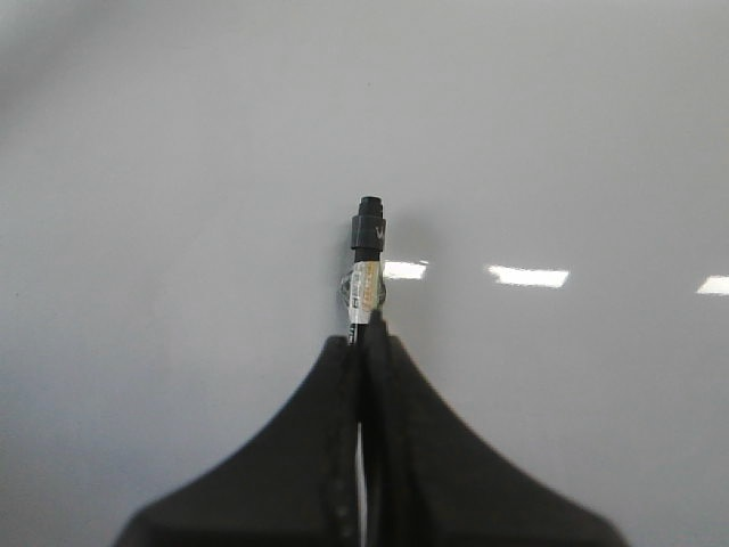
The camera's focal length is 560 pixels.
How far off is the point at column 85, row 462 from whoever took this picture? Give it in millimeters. 353 mm
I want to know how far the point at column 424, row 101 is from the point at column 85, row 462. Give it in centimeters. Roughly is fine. 32 cm
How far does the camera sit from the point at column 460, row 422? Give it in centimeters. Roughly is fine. 9 cm
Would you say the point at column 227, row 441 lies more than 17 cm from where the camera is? Yep
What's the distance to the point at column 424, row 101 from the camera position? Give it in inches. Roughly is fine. 15 in
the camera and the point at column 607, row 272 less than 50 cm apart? Yep
